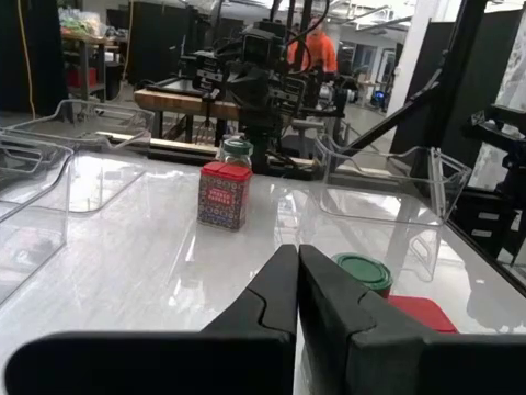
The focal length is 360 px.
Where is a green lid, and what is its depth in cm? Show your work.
Location: (364, 268)
Opposite edges: (344, 253), (390, 286)
Span in pixels = √((390 − 344)² + (286 − 253)²) = 57 px
Actual span ≈ 4.0 cm
Distance = focal length × actual span ÷ span in pixels = 360 × 4.0 ÷ 57 = 25.3 cm
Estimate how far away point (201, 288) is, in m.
0.37
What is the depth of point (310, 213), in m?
0.60
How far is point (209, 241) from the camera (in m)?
0.46
